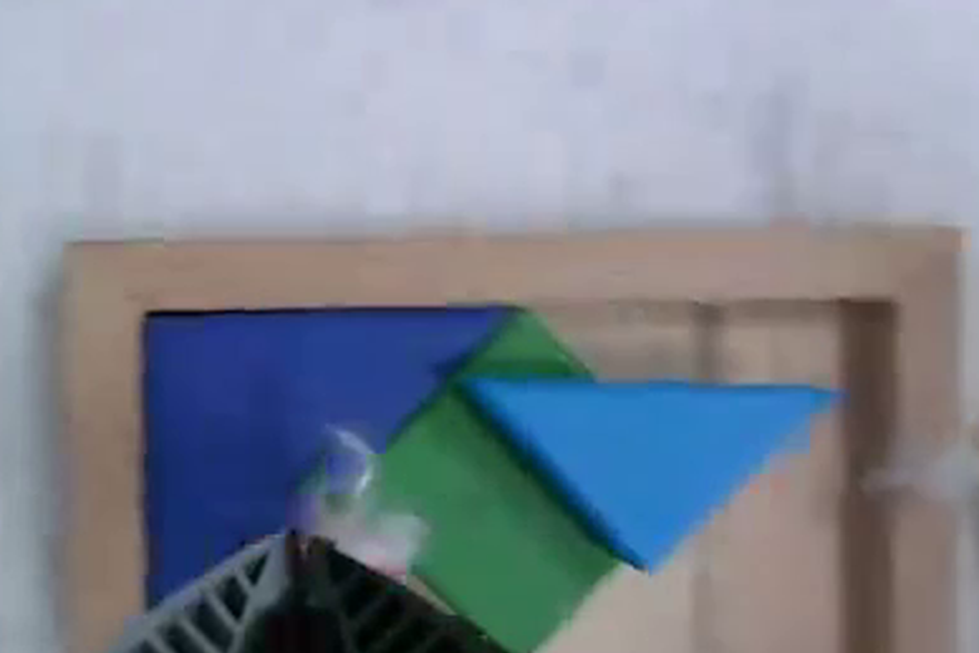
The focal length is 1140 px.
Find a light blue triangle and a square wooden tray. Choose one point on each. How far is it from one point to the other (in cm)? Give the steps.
Light blue triangle: pixel (649, 444), depth ≈ 14.9 cm
Square wooden tray: pixel (97, 424), depth ≈ 14.8 cm
Offset across the image ≈ 7.2 cm
Depth offset = 14.9 - 14.8 = 0.1 cm
Total distance = sqrt(offset across the image^2 + depth offset^2) = sqrt(7.2^2 + 0.1^2) = 7.2 cm
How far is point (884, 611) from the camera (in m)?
0.163
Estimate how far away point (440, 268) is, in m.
0.151
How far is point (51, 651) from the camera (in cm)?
15.9
